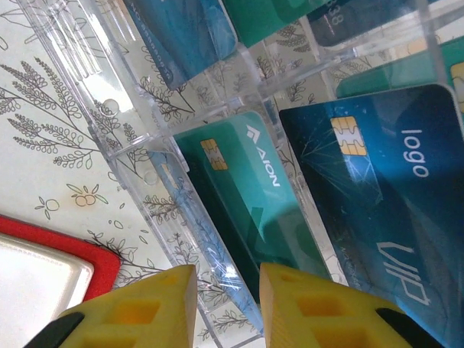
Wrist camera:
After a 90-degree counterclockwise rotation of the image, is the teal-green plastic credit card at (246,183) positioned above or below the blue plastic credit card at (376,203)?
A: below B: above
A: below
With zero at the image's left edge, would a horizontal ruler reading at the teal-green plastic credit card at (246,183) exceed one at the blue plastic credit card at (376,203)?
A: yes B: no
B: no
